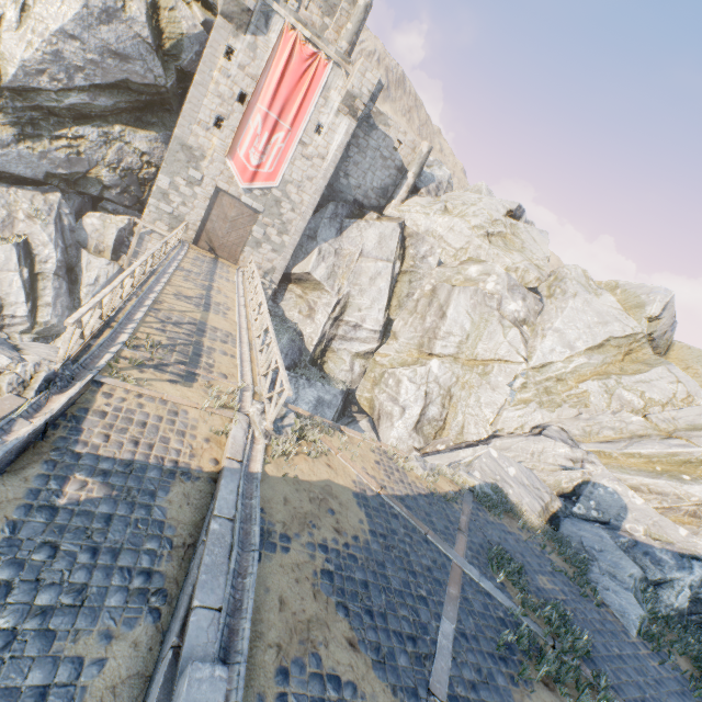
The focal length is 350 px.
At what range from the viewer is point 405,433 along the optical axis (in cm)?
2153

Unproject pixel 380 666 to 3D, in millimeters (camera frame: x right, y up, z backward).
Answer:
(415, -4506, -5016)

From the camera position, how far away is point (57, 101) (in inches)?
714

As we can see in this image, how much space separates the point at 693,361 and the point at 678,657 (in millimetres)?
21876

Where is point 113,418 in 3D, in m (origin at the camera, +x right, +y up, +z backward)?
(-4.52, -1.29, -6.69)

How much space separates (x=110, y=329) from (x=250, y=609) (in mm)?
7519

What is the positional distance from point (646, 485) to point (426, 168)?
88.6 ft

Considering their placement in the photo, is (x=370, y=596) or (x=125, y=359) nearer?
(x=370, y=596)

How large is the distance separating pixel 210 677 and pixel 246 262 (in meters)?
23.5

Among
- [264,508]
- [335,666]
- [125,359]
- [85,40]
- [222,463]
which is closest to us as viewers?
[335,666]

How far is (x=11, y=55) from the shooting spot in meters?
16.7

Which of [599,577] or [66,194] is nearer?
[599,577]

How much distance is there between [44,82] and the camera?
17.5 metres

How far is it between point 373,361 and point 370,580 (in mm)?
19544

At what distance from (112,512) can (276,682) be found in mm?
3401

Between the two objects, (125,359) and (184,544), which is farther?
(125,359)

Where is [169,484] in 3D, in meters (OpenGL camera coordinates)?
(-3.25, -2.39, -6.29)

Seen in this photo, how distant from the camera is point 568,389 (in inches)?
805

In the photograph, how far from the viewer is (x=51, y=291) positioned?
19312mm

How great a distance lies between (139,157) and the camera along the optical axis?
21203 mm

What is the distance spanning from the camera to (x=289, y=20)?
1948cm

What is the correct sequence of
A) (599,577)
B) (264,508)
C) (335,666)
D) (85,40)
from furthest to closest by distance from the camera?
1. (85,40)
2. (599,577)
3. (264,508)
4. (335,666)

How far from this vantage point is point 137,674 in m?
4.24
